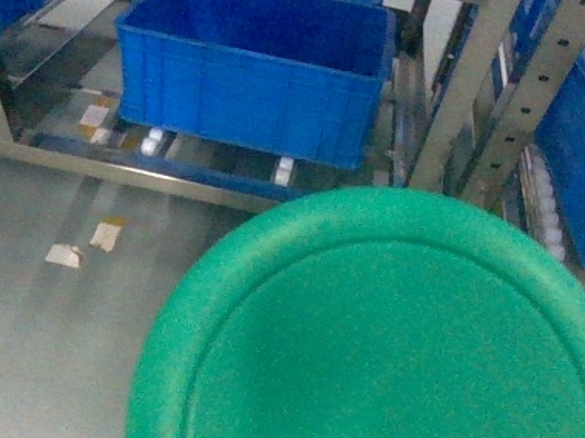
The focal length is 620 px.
1. Which sits further from the lens, point <573, 210> or point <47, 289>?
point <47, 289>
2. Which sits further from the lens, point <553, 70> or point <281, 432>?
point <553, 70>
3. Which sits further from the lens, point <553, 332> or point <315, 93>?
point <315, 93>
4. In this picture, how far from the camera is point <357, 372>?
About 2.8 in from the camera.
